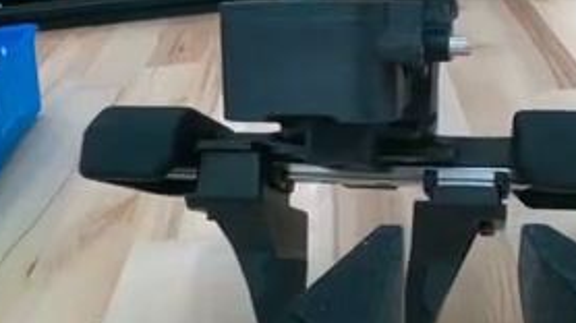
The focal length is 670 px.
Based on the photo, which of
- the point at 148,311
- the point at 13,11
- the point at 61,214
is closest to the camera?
the point at 148,311

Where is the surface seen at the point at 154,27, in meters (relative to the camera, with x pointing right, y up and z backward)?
(-0.110, 0.113, -0.592)

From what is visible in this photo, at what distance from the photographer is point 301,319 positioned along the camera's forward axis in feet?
0.241

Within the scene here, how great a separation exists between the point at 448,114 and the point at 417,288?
19.7 cm

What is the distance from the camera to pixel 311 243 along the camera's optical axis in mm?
313

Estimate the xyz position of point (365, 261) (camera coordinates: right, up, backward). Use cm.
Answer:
(1.1, -1.3, -8.9)

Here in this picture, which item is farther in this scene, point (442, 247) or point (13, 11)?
point (13, 11)

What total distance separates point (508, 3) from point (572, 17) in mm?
60

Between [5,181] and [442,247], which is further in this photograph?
[5,181]

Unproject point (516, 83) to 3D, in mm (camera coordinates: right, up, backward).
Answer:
(146, 49, -409)

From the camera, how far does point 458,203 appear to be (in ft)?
0.665

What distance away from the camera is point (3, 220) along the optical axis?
373 millimetres

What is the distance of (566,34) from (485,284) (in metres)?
0.269

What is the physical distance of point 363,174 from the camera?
23.3 cm

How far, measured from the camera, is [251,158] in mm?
238

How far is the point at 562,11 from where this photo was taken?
49.6 centimetres

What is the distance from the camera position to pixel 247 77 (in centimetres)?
17.7

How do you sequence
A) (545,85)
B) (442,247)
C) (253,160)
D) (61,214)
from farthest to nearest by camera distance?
(545,85) → (61,214) → (253,160) → (442,247)

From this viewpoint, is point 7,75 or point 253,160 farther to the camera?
point 7,75

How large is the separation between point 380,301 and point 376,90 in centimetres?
9.9

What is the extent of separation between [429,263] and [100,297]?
0.159m

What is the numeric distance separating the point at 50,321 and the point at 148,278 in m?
0.041

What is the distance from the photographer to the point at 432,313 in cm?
21.5
